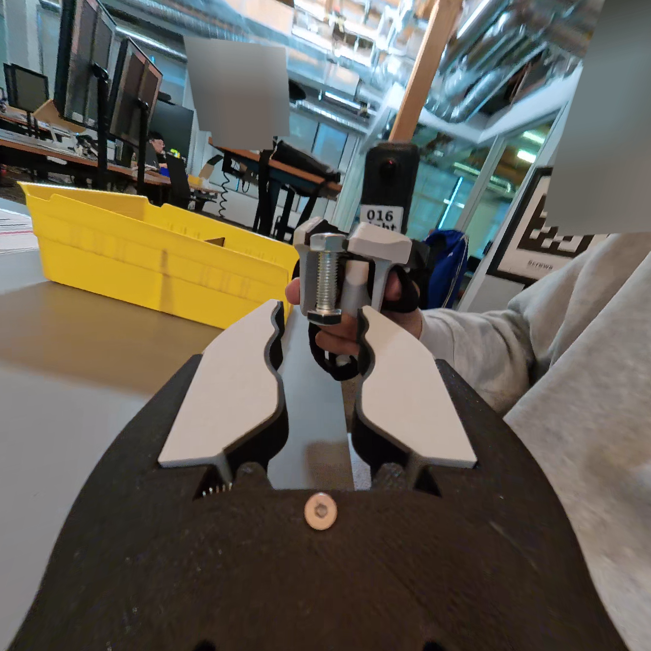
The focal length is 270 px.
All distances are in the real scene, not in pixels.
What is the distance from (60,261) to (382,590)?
0.423 m

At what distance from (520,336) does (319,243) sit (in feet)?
1.123

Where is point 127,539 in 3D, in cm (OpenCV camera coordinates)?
(-3.6, 3.9, 5.0)

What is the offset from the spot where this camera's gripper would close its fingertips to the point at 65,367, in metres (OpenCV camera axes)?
(-0.204, 0.042, 0.072)

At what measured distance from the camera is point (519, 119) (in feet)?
9.540

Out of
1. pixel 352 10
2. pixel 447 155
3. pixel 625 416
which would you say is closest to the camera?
pixel 625 416

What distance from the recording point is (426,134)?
4.624 m

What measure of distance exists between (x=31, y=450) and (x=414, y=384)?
214mm

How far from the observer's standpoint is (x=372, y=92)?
13.550 feet

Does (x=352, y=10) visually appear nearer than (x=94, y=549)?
No

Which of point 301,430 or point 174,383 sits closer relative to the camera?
point 174,383

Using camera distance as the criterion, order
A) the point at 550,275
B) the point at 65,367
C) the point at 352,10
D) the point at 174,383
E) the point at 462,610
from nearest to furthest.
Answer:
the point at 462,610 < the point at 174,383 < the point at 65,367 < the point at 550,275 < the point at 352,10

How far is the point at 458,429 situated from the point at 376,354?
1.33 inches

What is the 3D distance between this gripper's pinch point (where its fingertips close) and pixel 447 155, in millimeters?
6122

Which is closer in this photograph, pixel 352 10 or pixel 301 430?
pixel 301 430

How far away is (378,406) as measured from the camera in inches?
2.94

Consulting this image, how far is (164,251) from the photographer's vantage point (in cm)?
29.8

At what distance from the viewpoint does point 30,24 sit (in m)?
4.578

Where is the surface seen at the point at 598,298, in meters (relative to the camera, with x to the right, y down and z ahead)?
(0.257, -0.025, 0.258)

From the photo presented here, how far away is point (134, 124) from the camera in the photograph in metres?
1.121

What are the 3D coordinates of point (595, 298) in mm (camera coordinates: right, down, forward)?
(256, -26, 259)

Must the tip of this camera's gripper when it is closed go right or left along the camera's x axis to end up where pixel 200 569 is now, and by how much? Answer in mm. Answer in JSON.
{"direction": "left", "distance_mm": 18}

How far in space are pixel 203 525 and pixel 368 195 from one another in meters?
0.259

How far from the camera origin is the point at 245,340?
0.100 metres

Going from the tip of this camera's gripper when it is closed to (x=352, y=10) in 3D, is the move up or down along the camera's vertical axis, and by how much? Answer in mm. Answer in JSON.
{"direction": "up", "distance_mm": 3985}

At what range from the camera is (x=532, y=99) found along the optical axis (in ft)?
9.211

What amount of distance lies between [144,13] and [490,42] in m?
4.975
